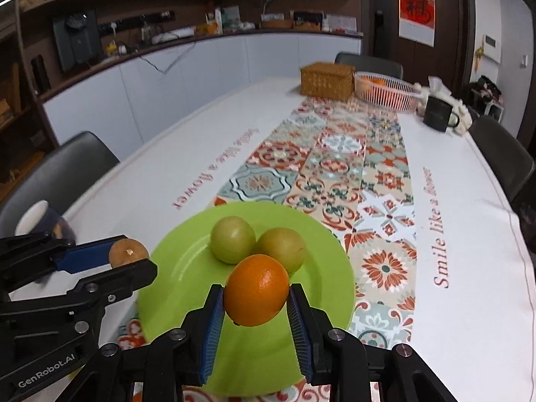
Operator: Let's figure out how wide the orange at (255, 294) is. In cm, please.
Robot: About 2.9 cm across.
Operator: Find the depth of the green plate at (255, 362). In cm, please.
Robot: 17.1 cm.
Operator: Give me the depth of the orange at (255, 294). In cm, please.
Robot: It's roughly 10.2 cm from the lens.
